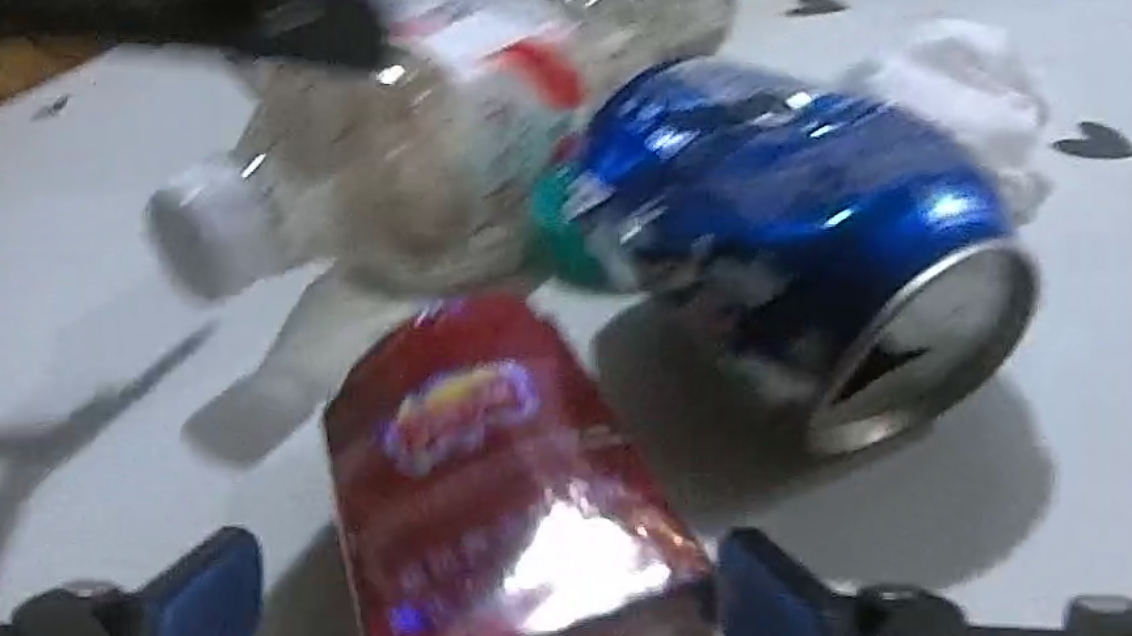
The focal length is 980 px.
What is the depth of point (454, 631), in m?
0.118
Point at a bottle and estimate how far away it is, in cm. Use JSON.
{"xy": [404, 171], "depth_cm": 24.8}
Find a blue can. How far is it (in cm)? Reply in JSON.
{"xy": [827, 236], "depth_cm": 15.5}
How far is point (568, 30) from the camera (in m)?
0.272
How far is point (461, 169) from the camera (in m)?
0.252
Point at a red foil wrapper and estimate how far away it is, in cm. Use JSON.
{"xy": [521, 561], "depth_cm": 12.4}
